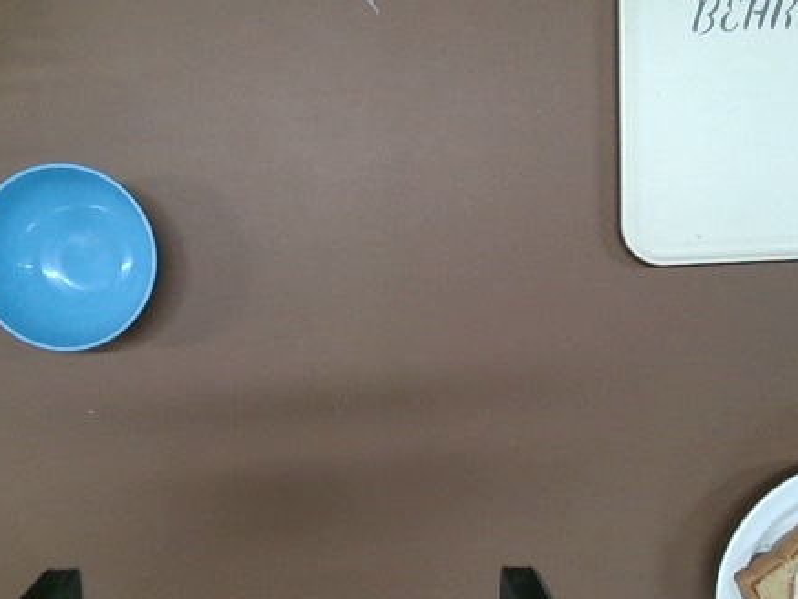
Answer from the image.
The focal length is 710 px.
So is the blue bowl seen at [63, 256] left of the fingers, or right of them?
Should be left.
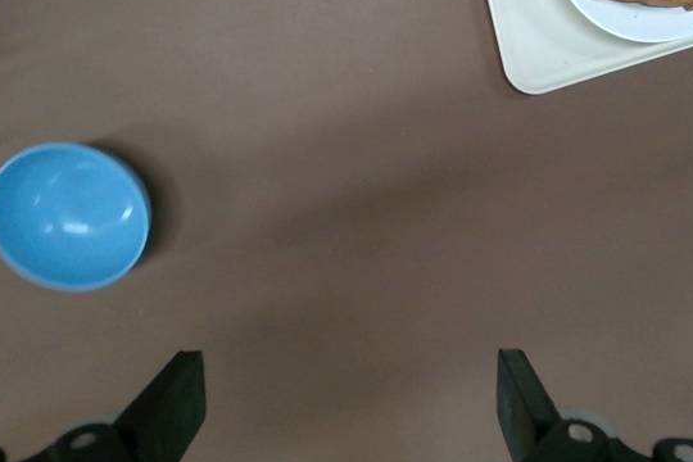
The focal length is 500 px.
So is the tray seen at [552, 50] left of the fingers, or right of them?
Should be right.
